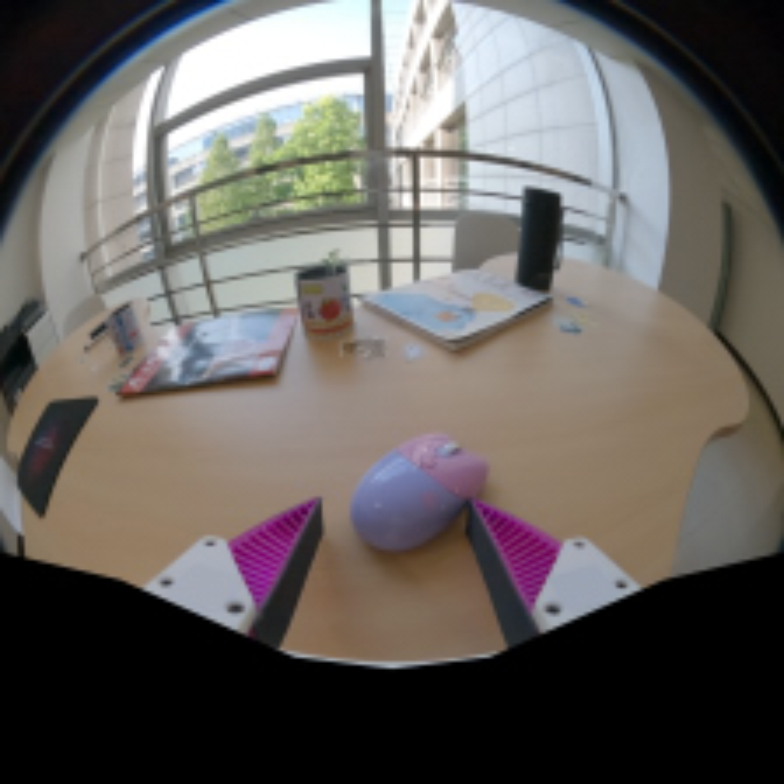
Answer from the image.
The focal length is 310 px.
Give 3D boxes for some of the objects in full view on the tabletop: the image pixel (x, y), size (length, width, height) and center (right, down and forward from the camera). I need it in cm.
1. purple computer mouse: [407, 498]; [8.3, 5.3, 4.7]; [1.6, 6.8, 18.4] cm

